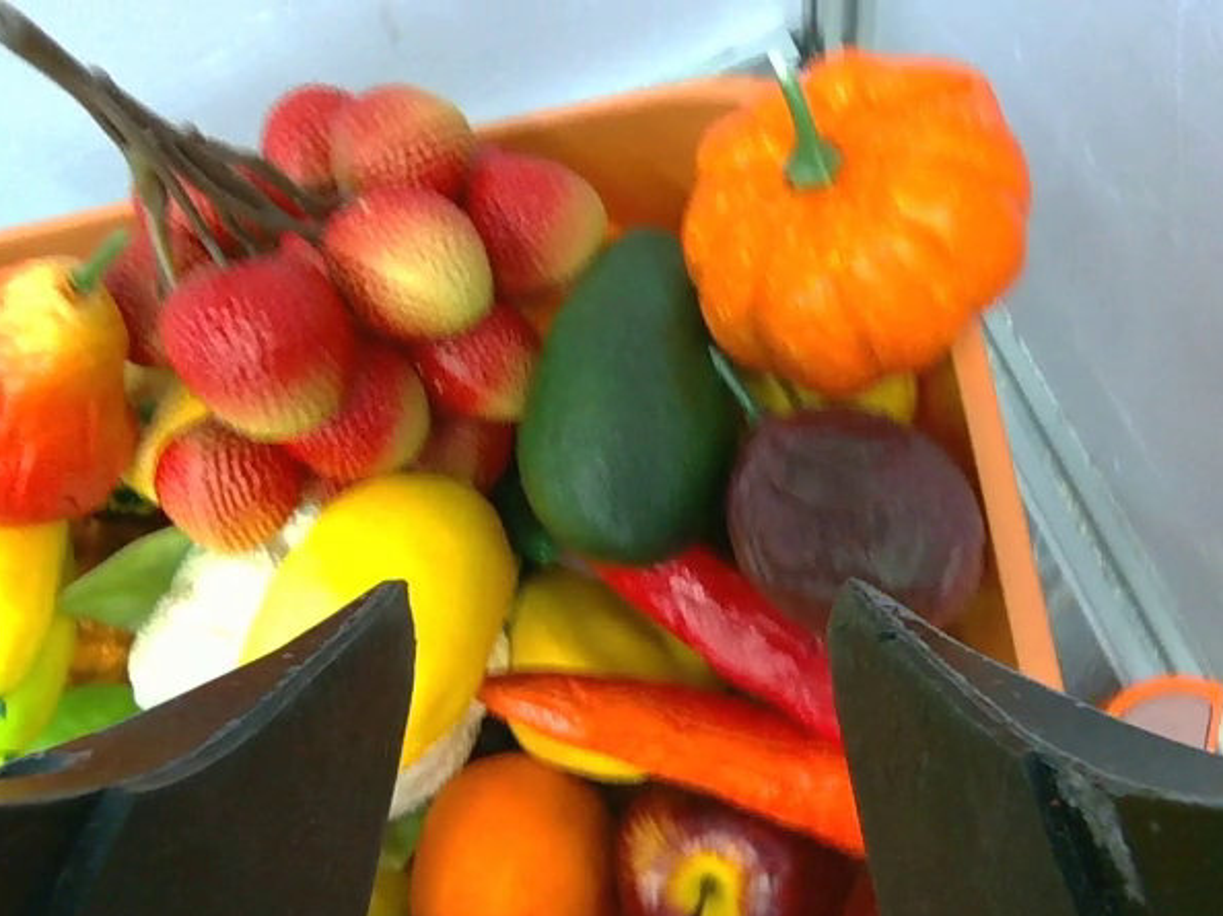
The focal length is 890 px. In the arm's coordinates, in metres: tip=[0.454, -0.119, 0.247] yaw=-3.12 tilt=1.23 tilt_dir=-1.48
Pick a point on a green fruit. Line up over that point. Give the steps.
Green fruit: at (631, 420)
Going straight down, the gripper lands at: (693, 684)
Offset right in the picture ≈ -0.007 m
Offset up in the picture ≈ 0.053 m
Picture right, in the arm's axes = (cos(yaw), sin(yaw)) = (cos(-3.12), sin(-3.12)) = (-1.000, -0.022)
Picture up, in the arm's axes = (-sin(yaw), cos(yaw)) = (0.022, -1.000)
Move = offset right × picture right + offset up × picture up = -0.007 × (-1.000, -0.022) + 0.053 × (0.022, -1.000) = (0.008, -0.053) m
Goal = tip + move = (0.454, -0.119) + (0.008, -0.053) = (0.462, -0.172) m
Length of the move = √(0.008² + (-0.053)²) = 0.054 m
Lined up before moving (within 0.02 m)? 0.054 ≥ 0.02, so no
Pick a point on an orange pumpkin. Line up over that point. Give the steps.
Orange pumpkin: at (855, 217)
Going straight down, the gripper lands at: (693, 684)
Offset right in the picture ≈ 0.046 m
Offset up in the picture ≈ 0.083 m
Picture right, in the arm's axes = (cos(yaw), sin(yaw)) = (cos(-3.12), sin(-3.12)) = (-1.000, -0.022)
Picture up, in the arm's axes = (-sin(yaw), cos(yaw)) = (0.022, -1.000)
Move = offset right × picture right + offset up × picture up = 0.046 × (-1.000, -0.022) + 0.083 × (0.022, -1.000) = (-0.044, -0.084) m
Goal = tip + move = (0.454, -0.119) + (-0.044, -0.084) = (0.410, -0.203) m
Length of the move = √((-0.044)² + (-0.084)²) = 0.095 m
Lined up before moving (within 0.02 m)? 0.095 ≥ 0.02, so no
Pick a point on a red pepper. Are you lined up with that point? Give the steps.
Red pepper: at (696, 735)
Going straight down, the gripper lands at: (693, 684)
Offset right in the picture ≈ 0.001 m
Offset up in the picture ≈ -0.015 m
Picture right, in the arm's axes = (cos(yaw), sin(yaw)) = (cos(-3.12), sin(-3.12)) = (-1.000, -0.022)
Picture up, in the arm's axes = (-sin(yaw), cos(yaw)) = (0.022, -1.000)
Move = offset right × picture right + offset up × picture up = 0.001 × (-1.000, -0.022) + (-0.015) × (0.022, -1.000) = (-0.001, 0.015) m
Goal = tip + move = (0.454, -0.119) + (-0.001, 0.015) = (0.453, -0.104) m
Length of the move = √((-0.001)² + 0.015²) = 0.015 m
Lined up (within 0.02 m)? 0.015 < 0.02, so yes
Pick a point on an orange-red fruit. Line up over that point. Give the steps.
Orange-red fruit: at (400, 237)
Going straight down, the gripper lands at: (693, 684)
Offset right in the picture ≈ -0.054 m
Offset up in the picture ≈ 0.087 m
Picture right, in the arm's axes = (cos(yaw), sin(yaw)) = (cos(-3.12), sin(-3.12)) = (-1.000, -0.022)
Picture up, in the arm's axes = (-sin(yaw), cos(yaw)) = (0.022, -1.000)
Move = offset right × picture right + offset up × picture up = -0.054 × (-1.000, -0.022) + 0.087 × (0.022, -1.000) = (0.056, -0.086) m
Goal = tip + move = (0.454, -0.119) + (0.056, -0.086) = (0.510, -0.205) m
Length of the move = √(0.056² + (-0.086)²) = 0.103 m
Lined up before moving (within 0.02 m)? 0.103 ≥ 0.02, so no
